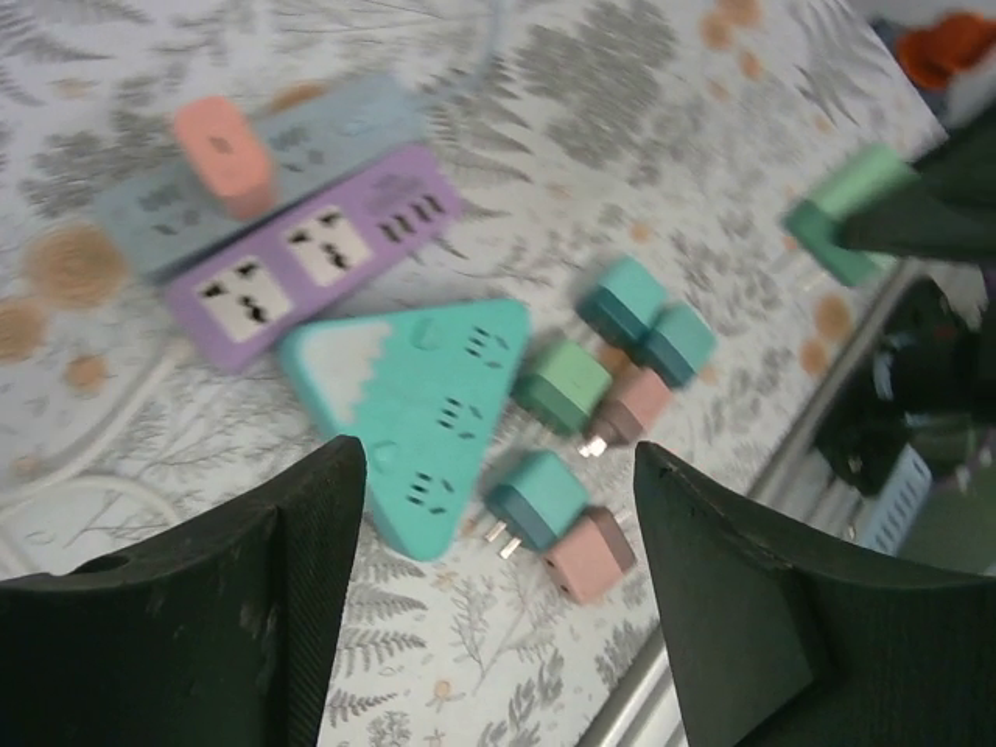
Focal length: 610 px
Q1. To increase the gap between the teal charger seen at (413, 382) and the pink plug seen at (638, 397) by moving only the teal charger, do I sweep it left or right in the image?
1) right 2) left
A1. 2) left

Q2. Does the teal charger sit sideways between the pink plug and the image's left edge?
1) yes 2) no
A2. 1) yes

